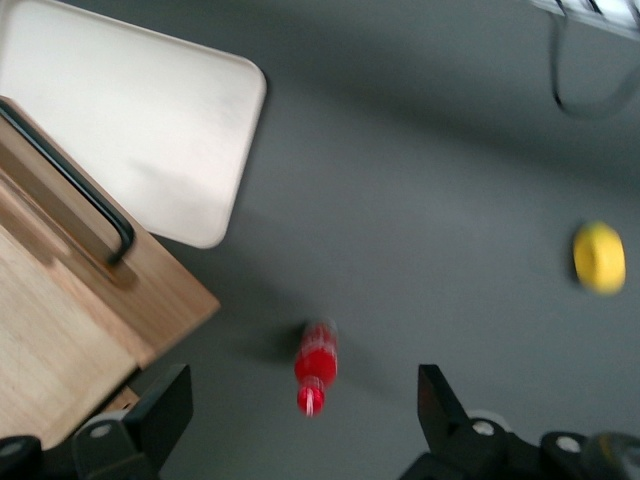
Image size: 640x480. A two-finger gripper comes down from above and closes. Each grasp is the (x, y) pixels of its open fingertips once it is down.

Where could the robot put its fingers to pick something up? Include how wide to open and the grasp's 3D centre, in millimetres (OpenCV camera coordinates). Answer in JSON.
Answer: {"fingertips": [[290, 380], [336, 385]], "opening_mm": 50, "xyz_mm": [-12, 155, 417]}

